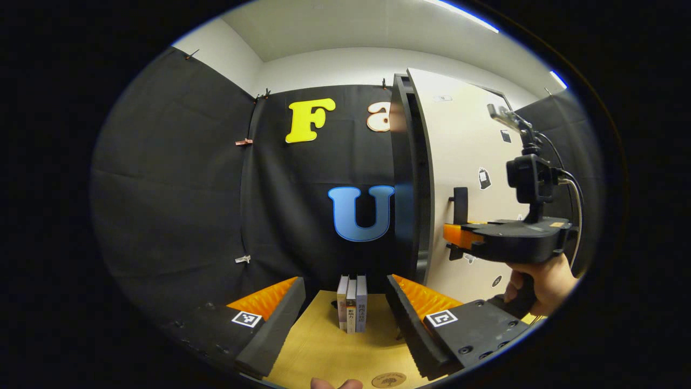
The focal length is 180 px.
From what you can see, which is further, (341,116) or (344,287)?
(341,116)

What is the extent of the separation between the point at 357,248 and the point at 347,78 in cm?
116.1

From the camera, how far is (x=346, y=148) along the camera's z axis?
2.744 ft

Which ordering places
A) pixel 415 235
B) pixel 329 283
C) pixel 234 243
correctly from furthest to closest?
1. pixel 329 283
2. pixel 234 243
3. pixel 415 235

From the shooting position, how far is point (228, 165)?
72.1 cm

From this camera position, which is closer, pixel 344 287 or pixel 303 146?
pixel 344 287

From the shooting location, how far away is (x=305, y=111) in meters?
0.85

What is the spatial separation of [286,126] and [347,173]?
1.530 ft

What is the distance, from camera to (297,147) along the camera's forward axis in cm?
85.2

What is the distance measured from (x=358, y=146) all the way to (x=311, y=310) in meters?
0.93

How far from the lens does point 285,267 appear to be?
843mm

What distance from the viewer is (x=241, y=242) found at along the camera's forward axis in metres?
0.76

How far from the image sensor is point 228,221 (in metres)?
0.70

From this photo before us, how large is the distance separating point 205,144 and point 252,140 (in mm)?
335

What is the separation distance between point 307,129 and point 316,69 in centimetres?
59.9

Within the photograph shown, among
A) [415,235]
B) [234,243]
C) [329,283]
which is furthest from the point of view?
[329,283]

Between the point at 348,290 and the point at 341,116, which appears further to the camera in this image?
the point at 341,116

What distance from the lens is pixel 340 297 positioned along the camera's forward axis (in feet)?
1.51

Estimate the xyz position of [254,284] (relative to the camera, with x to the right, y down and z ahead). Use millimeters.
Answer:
(-518, 585, 779)

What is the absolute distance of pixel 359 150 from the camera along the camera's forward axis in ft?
2.73

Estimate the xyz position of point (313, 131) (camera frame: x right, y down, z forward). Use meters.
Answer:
(-0.162, -0.389, 0.850)

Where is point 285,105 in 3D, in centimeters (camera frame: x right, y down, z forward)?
(-35.0, -62.2, 86.5)

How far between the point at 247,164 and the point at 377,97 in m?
0.86
